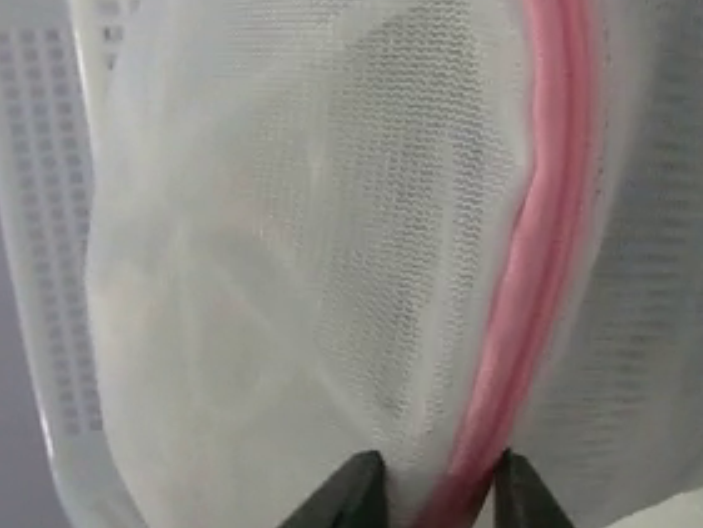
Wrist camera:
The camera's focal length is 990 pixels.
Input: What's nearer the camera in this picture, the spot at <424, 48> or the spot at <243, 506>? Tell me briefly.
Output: The spot at <424, 48> is closer to the camera.
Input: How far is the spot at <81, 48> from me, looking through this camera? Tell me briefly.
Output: I'd estimate 15.4 in.
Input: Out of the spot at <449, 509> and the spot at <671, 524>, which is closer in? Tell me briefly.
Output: the spot at <449, 509>
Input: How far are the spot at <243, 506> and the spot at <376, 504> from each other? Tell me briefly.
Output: ~2.2 in
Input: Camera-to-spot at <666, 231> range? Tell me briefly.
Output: Close to 6.1 in.
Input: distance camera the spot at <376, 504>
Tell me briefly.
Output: Approximately 5.4 in.
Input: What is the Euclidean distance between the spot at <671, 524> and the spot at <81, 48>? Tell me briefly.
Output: It comes to 10.8 in.
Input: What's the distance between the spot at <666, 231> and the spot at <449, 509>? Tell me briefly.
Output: approx 2.2 in
